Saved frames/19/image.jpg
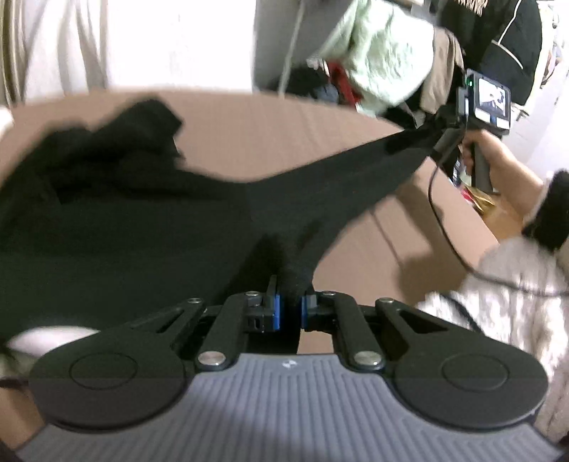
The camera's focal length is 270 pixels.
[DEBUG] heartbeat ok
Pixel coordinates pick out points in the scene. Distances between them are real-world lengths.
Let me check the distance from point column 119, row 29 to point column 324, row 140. 63.6 centimetres
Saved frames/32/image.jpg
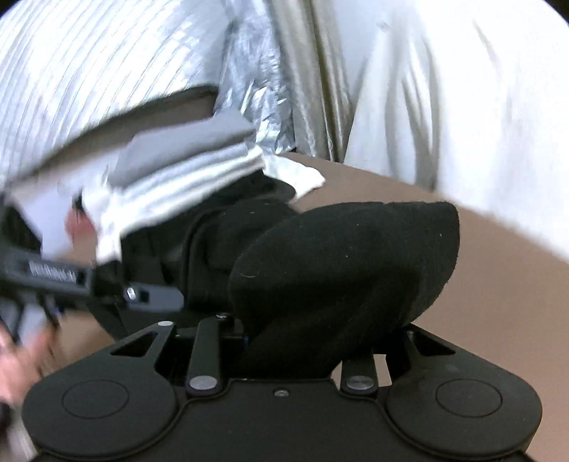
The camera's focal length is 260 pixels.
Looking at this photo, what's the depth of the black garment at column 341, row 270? 6.5 centimetres
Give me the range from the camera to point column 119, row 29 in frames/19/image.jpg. 45.6 centimetres
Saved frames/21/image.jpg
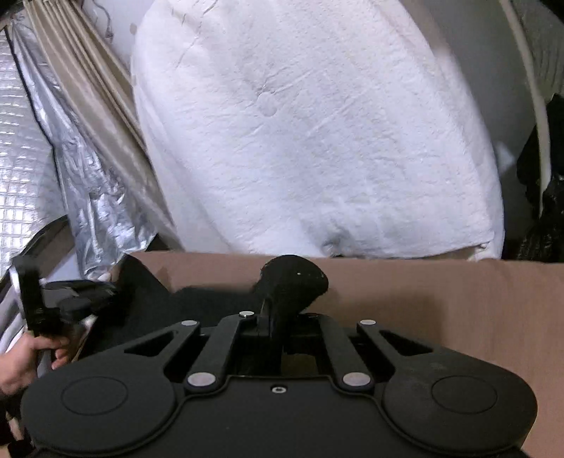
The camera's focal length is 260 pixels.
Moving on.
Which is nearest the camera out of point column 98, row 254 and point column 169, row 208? point column 169, row 208
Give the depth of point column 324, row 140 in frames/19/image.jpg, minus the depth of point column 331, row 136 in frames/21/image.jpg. 16.1 centimetres
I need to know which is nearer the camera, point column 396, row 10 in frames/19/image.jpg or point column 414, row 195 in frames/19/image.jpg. point column 414, row 195 in frames/19/image.jpg
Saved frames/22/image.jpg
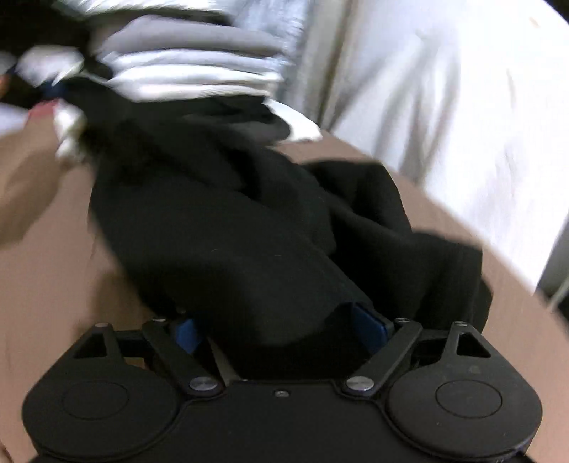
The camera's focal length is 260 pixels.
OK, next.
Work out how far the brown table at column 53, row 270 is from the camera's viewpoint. 17.4 centimetres
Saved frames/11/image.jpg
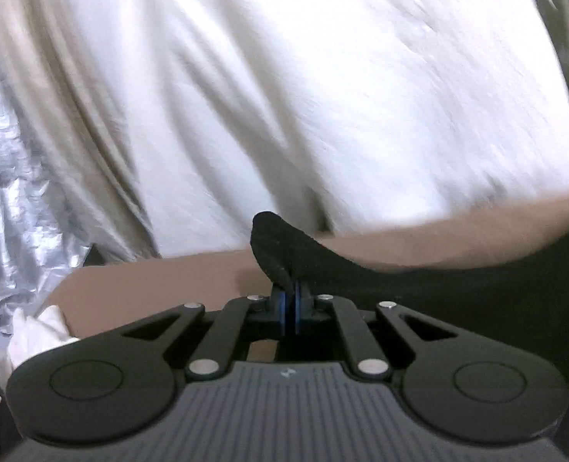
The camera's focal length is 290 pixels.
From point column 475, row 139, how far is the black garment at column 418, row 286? 22.4 centimetres
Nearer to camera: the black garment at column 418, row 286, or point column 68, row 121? the black garment at column 418, row 286
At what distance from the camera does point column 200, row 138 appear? 39.1 centimetres
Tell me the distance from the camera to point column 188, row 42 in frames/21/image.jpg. 36.7 centimetres
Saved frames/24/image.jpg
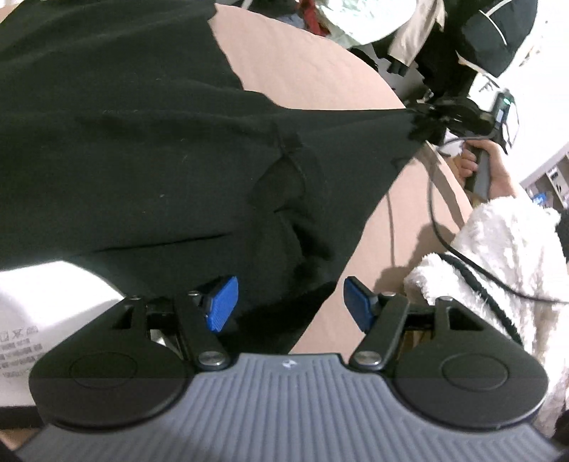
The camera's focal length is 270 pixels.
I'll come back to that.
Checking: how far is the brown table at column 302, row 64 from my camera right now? 37.1 centimetres
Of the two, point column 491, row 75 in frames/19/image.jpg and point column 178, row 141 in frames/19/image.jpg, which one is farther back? point column 491, row 75 in frames/19/image.jpg
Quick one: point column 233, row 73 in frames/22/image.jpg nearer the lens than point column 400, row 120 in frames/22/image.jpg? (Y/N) Y
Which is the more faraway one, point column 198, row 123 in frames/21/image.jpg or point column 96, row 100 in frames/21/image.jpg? point column 96, row 100 in frames/21/image.jpg
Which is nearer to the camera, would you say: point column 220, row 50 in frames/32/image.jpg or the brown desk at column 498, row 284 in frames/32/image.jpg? the brown desk at column 498, row 284 in frames/32/image.jpg
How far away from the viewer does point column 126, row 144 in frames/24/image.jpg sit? 14.8 centimetres
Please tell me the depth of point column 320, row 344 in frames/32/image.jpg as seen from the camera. 7.6 centimetres
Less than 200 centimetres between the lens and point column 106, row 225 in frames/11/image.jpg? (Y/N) Y
